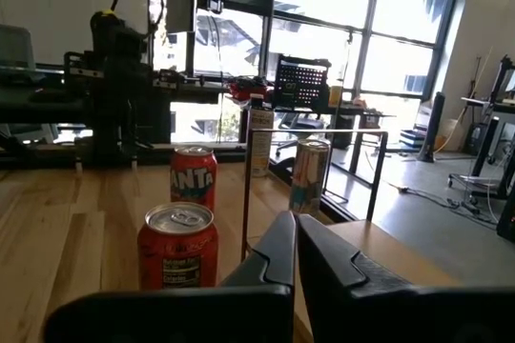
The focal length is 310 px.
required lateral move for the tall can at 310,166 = right
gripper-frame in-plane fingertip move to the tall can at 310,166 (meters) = 0.047 right and 0.108 down
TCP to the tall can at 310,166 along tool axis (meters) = 0.372
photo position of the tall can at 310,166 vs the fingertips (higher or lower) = higher
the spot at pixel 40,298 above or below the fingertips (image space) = below
